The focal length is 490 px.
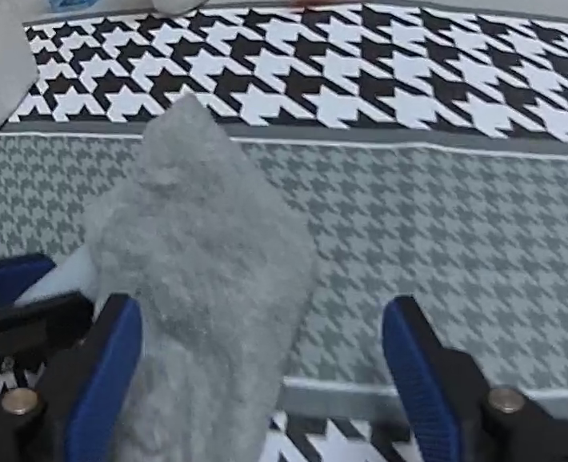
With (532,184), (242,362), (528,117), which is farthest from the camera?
(528,117)

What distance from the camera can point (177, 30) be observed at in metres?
0.283

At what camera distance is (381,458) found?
0.417 ft

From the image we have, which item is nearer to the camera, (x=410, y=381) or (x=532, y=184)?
(x=410, y=381)

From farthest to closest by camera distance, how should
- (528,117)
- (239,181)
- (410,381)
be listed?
(528,117) → (239,181) → (410,381)

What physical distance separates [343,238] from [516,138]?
0.095 meters

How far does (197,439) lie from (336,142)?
5.27 inches

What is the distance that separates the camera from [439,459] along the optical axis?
0.080 metres

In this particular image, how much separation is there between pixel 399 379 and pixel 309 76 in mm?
171

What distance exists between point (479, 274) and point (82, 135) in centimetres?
19.2

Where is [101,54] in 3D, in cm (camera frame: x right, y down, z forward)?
(-11.4, -10.8, 27.7)

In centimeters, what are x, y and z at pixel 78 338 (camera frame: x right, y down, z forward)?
(-6.8, 3.7, 15.0)

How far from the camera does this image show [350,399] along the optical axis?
5.48 inches

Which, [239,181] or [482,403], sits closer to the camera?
[482,403]

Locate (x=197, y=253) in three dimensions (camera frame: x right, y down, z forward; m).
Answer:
(-0.026, 0.007, 0.148)

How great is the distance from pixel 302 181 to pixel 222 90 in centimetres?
7.7

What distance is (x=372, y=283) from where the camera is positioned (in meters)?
0.163

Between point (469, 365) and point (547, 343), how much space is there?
0.067 meters

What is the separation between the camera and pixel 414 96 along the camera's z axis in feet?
0.721

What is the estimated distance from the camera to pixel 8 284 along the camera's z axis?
0.149 m

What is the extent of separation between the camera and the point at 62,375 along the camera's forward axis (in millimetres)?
86

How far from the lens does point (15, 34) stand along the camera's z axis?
23.3 centimetres

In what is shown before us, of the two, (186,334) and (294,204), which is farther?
(294,204)
